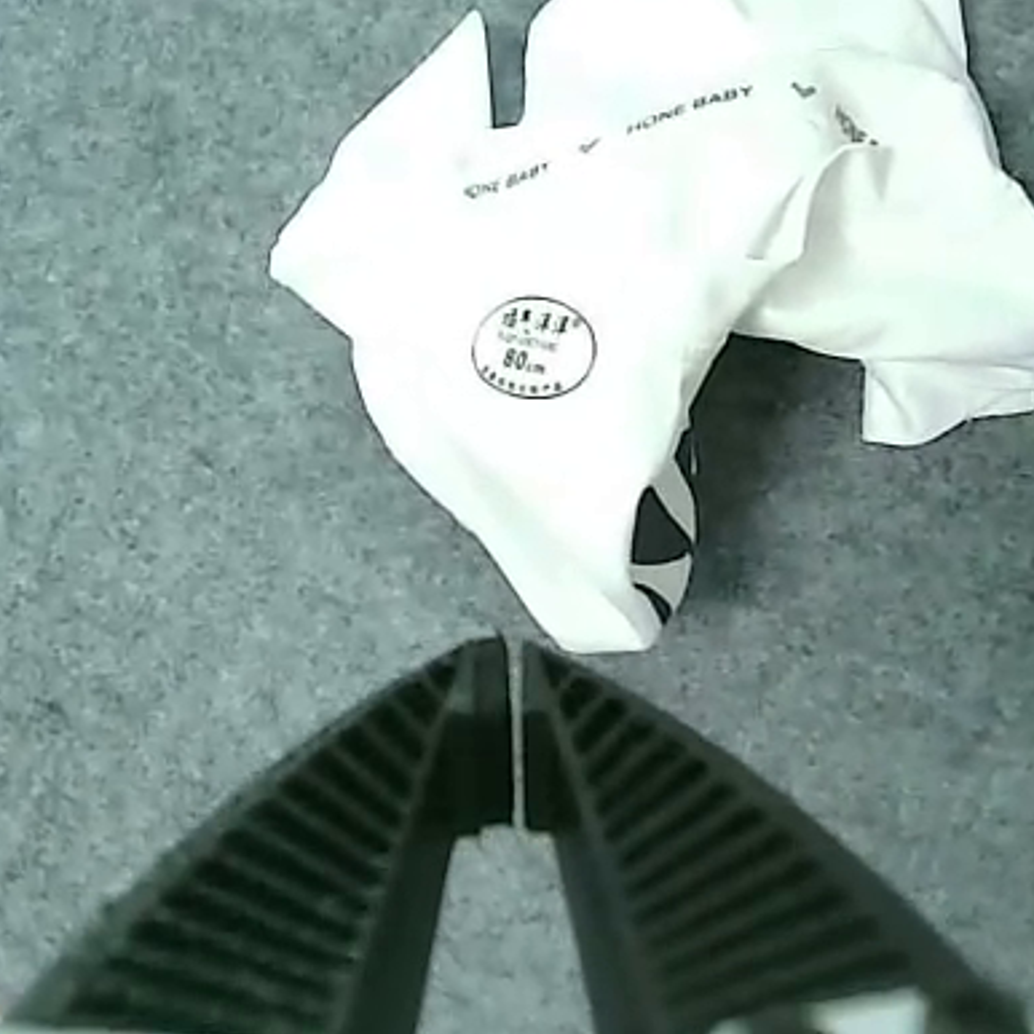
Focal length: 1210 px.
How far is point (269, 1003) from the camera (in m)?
0.081
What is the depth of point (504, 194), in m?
0.276
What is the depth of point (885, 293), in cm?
26.6
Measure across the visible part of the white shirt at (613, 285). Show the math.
True span ~ 17.0 cm
Edges: (378, 430), (969, 66)
Span in pixels = sqrt((969 - 378)**2 + (430 - 66)**2) = 694 px
